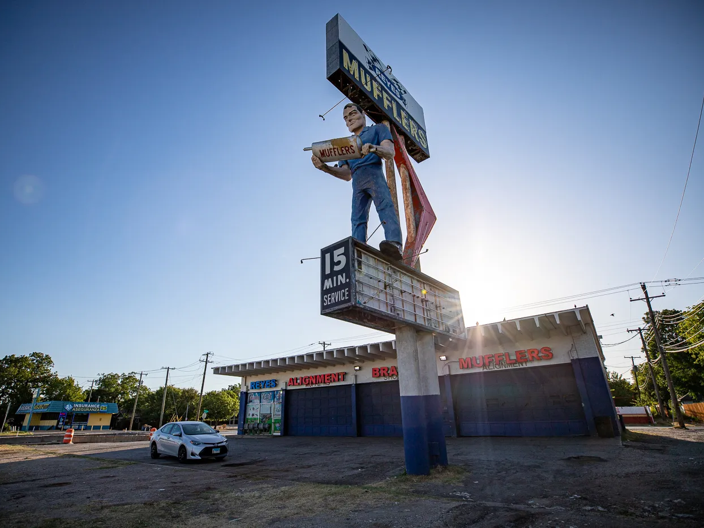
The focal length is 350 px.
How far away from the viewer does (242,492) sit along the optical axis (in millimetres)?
7782

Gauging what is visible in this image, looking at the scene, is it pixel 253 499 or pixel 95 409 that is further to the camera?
pixel 95 409

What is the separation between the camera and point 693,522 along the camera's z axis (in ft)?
16.1

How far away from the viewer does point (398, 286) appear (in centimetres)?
954

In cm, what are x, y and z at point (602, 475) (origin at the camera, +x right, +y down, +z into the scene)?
(566, 478, 809)

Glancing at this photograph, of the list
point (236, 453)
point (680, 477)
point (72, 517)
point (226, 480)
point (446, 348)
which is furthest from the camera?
point (446, 348)

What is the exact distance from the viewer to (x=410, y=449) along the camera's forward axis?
8986mm

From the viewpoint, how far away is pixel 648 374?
48.7 m

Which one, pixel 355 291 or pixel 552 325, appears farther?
pixel 552 325

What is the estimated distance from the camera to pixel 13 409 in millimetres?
52263

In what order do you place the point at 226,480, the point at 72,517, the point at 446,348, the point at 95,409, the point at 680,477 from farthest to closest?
the point at 95,409, the point at 446,348, the point at 226,480, the point at 680,477, the point at 72,517

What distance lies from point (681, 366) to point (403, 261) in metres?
46.4

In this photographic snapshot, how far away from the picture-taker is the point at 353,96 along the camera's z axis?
36.4ft

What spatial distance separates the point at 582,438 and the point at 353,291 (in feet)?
47.5

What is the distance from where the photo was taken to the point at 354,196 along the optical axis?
1048cm

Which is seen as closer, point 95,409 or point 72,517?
point 72,517

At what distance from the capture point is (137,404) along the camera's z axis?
67031 millimetres

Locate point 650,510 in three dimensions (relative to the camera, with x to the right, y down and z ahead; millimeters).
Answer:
(4600, 3797, 5555)

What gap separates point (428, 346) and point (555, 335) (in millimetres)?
11397

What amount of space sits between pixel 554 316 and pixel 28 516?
18.9 meters

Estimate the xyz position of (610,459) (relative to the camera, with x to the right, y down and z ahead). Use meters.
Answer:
(7.30, 5.51, 10.12)

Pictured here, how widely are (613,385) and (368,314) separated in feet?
277

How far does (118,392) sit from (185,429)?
71916mm
